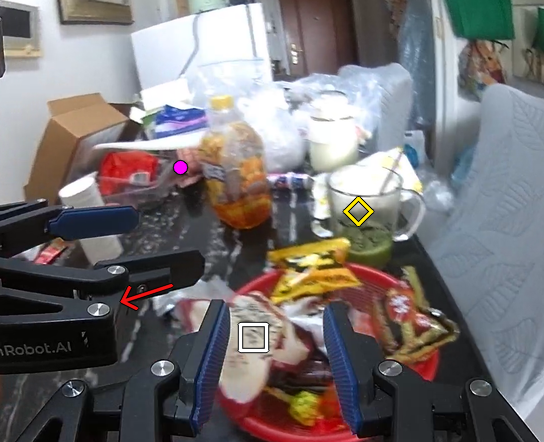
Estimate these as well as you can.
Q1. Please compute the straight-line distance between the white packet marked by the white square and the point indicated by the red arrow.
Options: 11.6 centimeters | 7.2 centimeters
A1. 11.6 centimeters

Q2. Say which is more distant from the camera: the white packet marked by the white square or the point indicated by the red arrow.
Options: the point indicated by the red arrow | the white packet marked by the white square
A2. the white packet marked by the white square

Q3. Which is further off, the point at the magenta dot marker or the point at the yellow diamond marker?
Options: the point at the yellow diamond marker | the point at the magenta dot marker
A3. the point at the magenta dot marker

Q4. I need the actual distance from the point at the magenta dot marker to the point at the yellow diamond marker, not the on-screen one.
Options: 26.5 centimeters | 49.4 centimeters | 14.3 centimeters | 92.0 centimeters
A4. 49.4 centimeters

